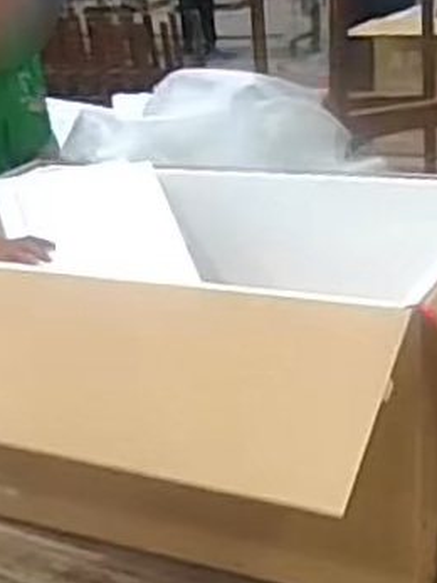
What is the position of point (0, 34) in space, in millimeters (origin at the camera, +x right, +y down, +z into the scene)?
(-431, -507, 2025)

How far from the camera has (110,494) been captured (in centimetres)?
158.8

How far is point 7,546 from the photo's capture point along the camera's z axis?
1.620 m

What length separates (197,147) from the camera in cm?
212.6

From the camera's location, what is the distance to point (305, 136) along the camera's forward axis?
2149mm

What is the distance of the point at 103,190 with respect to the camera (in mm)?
1925

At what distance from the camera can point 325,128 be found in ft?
7.081

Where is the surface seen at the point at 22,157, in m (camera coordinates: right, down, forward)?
(-0.416, -0.284, 2.157)

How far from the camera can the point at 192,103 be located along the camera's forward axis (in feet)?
7.030

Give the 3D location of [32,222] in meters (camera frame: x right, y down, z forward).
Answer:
(-0.342, -0.126, 1.861)

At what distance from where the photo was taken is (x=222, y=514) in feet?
5.004

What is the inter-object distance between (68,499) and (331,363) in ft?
2.137

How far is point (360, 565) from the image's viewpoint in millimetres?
1415
